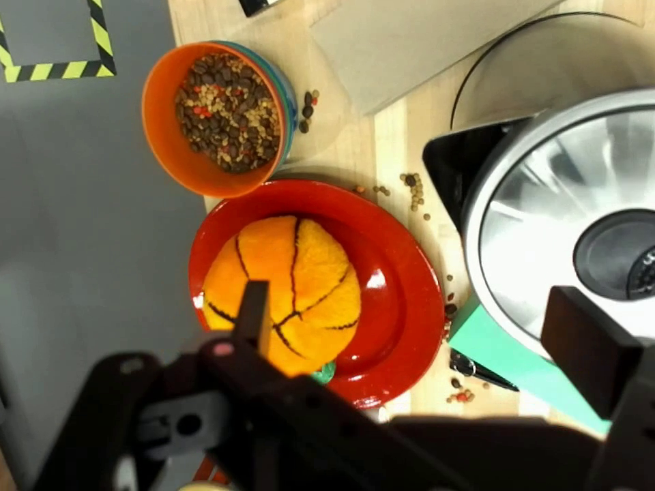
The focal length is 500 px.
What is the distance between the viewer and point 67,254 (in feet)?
6.236

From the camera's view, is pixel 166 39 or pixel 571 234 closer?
pixel 571 234

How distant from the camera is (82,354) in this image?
6.926 ft

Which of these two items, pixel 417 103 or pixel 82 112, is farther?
pixel 82 112

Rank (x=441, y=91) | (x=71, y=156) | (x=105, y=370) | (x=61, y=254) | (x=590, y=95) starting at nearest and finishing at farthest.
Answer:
(x=105, y=370), (x=590, y=95), (x=441, y=91), (x=71, y=156), (x=61, y=254)

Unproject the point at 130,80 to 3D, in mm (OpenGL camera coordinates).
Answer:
(-606, 507, -1528)

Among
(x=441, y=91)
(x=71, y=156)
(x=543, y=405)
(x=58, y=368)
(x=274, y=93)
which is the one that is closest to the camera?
(x=274, y=93)

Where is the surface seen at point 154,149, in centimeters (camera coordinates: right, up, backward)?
(-14.1, 7.9, -40.6)

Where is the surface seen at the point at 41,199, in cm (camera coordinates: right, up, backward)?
(-105.3, 17.0, -182.6)

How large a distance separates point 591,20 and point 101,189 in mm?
1696

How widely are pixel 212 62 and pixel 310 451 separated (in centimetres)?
36.5

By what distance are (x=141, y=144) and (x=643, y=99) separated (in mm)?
1630

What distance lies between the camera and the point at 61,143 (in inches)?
66.91

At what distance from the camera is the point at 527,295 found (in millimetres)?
209

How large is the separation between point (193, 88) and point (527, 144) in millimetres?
304

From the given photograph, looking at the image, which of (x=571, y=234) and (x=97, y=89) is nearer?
(x=571, y=234)

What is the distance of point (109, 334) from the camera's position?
2012 millimetres

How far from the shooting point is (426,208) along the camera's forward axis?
17.01 inches

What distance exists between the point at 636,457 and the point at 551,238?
0.127 metres

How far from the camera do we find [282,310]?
39.9 centimetres

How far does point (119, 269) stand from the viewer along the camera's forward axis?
1.855 metres

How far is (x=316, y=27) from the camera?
38.7cm

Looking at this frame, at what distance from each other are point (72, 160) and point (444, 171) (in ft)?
5.871
